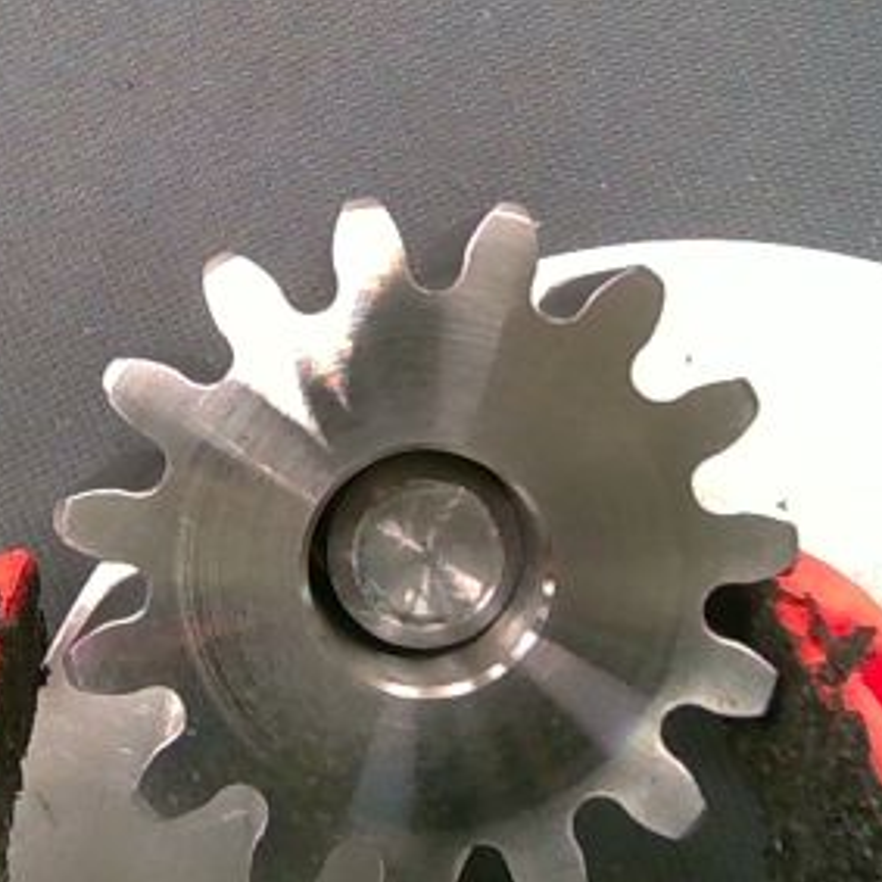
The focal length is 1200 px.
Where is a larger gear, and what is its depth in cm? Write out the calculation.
Position in the image: (428, 553)
Edge pixels: (351, 841), (519, 211)
Apparent size = sqrt((519 - 351)^2 + (841 - 211)^2) = 652 px
Physical size ≈ 4.4 cm
Distance = focal length * physical size / apparent size = 1200 * 4.4 / 652 = 8.1 cm
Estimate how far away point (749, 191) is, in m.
0.12
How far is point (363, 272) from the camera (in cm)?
8.2
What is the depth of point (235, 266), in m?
0.08
